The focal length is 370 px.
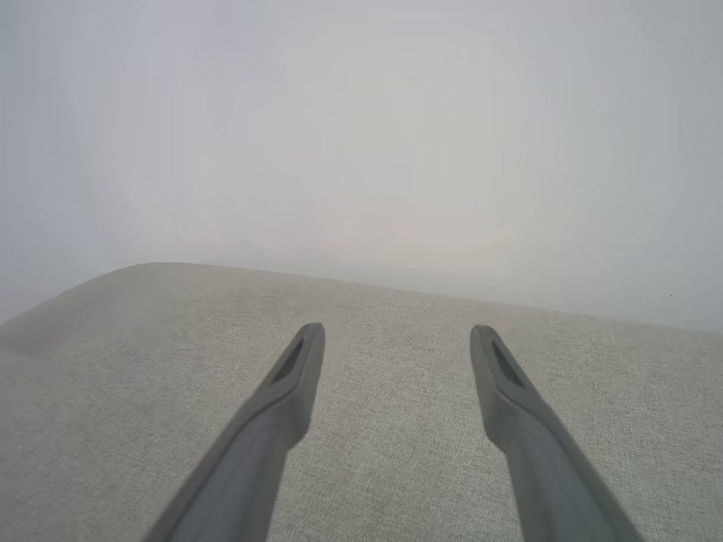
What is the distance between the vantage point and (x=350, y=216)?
0.57 metres

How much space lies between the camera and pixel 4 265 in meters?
0.82

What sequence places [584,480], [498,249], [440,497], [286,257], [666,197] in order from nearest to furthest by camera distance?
[584,480] < [440,497] < [666,197] < [498,249] < [286,257]

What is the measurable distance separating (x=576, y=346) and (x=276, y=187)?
471 mm

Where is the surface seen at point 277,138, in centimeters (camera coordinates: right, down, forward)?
(-12.1, -19.3, 55.6)

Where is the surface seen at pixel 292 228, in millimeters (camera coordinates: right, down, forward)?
(-111, -69, 621)

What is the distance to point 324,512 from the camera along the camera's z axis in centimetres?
20.2

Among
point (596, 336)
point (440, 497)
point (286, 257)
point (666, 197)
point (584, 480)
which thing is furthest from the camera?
point (286, 257)

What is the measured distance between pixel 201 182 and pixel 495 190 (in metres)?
0.48

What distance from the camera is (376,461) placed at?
0.22 m

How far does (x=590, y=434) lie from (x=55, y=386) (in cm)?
41.5

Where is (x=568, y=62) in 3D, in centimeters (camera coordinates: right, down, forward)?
(21.7, -21.9, 37.4)

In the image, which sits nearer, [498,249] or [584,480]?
[584,480]

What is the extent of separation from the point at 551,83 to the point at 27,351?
61.1 centimetres

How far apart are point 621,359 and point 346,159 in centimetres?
40.3

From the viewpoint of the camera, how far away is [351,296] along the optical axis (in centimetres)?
41.1

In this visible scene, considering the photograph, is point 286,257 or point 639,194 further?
point 286,257

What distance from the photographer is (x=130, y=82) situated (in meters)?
0.62

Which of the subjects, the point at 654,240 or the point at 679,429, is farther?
the point at 654,240

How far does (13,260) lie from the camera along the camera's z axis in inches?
33.00

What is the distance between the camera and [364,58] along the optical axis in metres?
0.45

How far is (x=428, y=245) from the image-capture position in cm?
53.5

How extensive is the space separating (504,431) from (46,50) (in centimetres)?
91.7
